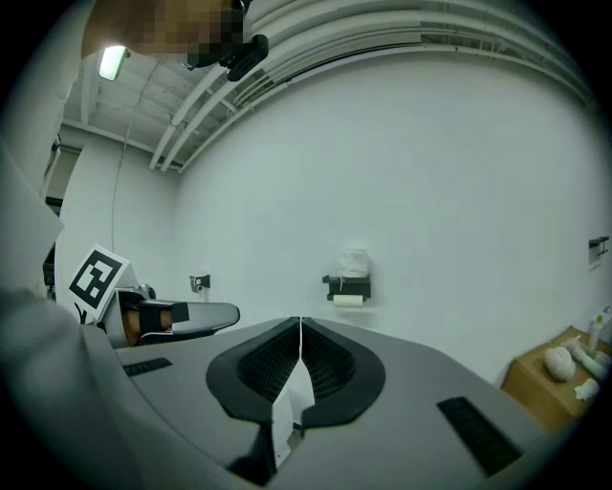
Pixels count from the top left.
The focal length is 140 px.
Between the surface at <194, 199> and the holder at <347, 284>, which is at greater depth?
The surface at <194, 199>.
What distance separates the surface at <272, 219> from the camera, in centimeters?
74.5 cm.
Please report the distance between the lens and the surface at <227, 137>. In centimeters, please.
113.6 cm.
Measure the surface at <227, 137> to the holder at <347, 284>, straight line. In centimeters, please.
165.3 cm.
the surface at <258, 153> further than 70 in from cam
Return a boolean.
False
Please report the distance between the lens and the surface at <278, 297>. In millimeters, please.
677 mm.
